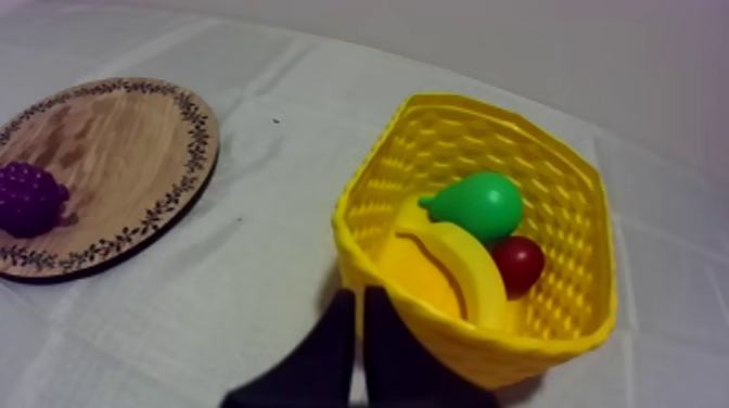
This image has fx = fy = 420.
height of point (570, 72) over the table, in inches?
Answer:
2.6
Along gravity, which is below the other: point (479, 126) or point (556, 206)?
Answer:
point (556, 206)
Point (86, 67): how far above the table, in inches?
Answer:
0.0
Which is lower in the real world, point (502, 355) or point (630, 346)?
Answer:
point (630, 346)
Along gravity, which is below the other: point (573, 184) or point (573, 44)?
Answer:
point (573, 184)
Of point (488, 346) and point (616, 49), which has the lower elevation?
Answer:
point (488, 346)
